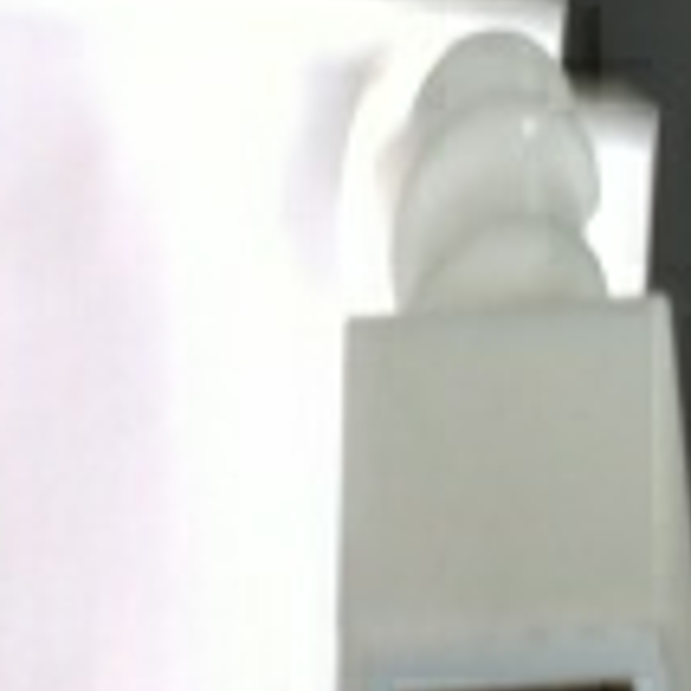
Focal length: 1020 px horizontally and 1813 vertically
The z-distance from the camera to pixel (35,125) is 24 centimeters.
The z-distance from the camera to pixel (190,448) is 25 centimeters.
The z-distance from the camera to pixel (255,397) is 25 centimeters.
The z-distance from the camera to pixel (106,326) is 24 centimeters.
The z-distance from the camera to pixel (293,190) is 24 centimeters.
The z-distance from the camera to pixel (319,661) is 26 centimeters.
